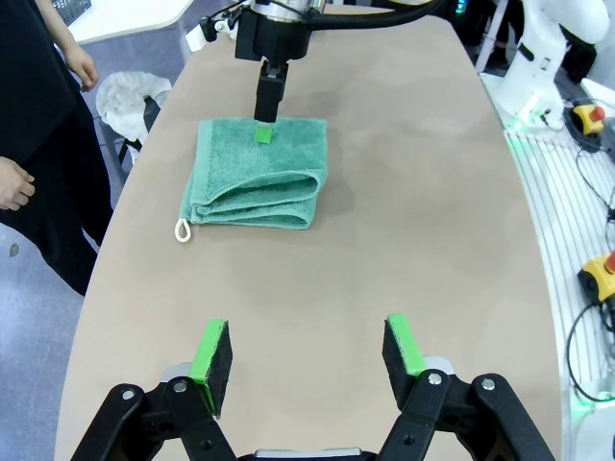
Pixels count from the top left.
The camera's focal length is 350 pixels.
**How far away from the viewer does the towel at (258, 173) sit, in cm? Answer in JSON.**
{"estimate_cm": 46.0}

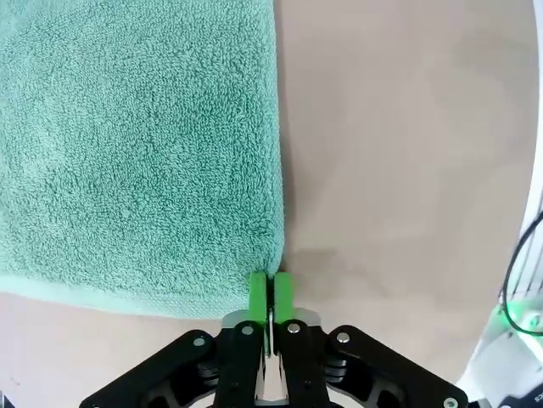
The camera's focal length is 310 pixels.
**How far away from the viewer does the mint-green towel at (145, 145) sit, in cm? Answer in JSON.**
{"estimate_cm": 13.5}

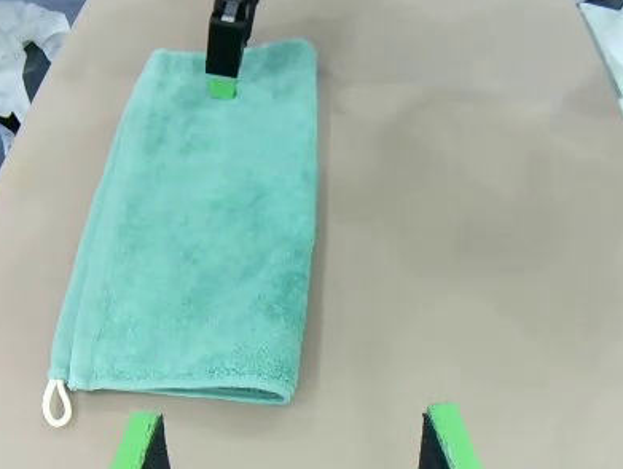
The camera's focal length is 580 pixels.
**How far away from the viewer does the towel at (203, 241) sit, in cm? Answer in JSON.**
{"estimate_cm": 43.0}

